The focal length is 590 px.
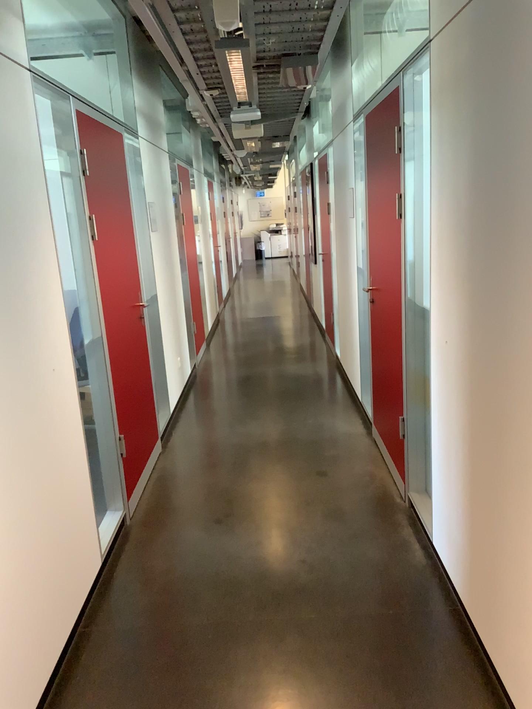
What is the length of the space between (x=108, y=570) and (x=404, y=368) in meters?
1.75

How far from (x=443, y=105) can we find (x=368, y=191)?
62.9 inches

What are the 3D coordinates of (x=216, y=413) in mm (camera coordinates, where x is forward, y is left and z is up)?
(4867, 402, -545)

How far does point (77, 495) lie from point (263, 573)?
2.91 ft

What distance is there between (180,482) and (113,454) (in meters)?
0.70

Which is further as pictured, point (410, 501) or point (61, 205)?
point (410, 501)

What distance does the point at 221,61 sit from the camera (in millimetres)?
2840

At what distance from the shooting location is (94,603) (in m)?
2.50

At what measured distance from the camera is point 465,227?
1.91 metres

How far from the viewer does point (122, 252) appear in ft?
11.3

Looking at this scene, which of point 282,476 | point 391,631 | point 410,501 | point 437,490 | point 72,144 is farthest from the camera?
point 282,476

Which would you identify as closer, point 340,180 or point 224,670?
point 224,670

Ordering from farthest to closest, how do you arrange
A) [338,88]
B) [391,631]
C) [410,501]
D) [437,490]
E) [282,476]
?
[338,88] > [282,476] > [410,501] > [437,490] > [391,631]

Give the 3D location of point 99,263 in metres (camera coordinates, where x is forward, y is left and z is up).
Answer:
(3.03, 0.85, 0.43)

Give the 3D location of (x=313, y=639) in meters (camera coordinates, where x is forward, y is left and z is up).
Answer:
(2.21, -0.18, -1.10)

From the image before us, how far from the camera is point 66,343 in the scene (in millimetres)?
2404

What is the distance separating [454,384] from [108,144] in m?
2.27

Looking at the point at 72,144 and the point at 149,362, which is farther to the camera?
the point at 149,362

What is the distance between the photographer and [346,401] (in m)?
4.89

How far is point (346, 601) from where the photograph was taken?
2412 mm

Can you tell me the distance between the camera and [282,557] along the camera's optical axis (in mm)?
2746

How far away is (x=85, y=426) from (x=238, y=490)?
41.7 inches

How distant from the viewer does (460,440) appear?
6.99 feet
